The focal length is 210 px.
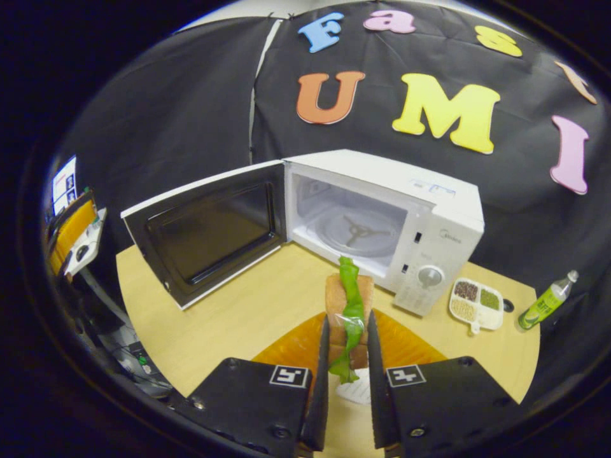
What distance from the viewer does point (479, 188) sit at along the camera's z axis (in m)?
0.439

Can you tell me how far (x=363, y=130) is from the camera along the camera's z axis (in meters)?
0.611

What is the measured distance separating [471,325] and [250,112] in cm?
122.8

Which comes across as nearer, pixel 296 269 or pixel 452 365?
pixel 452 365

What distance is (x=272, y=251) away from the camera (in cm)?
53.8

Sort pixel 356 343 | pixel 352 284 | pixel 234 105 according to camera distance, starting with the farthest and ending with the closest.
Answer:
pixel 234 105
pixel 352 284
pixel 356 343

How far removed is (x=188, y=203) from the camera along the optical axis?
320 millimetres

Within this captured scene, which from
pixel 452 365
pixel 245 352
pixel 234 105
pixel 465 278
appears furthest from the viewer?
pixel 234 105

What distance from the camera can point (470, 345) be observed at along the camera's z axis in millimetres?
243

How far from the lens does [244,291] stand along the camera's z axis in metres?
0.425

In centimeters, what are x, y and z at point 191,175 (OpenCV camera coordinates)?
(-66.9, -33.8, 100.1)

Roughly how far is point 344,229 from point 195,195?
401 millimetres

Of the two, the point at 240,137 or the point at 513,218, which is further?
the point at 240,137

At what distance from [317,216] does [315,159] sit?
0.210 meters

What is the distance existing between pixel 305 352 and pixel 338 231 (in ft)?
1.590

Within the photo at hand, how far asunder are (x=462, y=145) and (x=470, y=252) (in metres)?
0.447

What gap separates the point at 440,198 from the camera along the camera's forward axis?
0.942ft

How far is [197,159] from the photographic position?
0.935 m

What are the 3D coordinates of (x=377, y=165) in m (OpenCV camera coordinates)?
(0.176, -0.185, 0.467)

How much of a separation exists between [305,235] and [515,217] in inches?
25.91

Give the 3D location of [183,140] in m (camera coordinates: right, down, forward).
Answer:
(-0.702, -0.543, 0.873)

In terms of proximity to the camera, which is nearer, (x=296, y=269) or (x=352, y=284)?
(x=352, y=284)

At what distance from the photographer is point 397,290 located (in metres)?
0.377
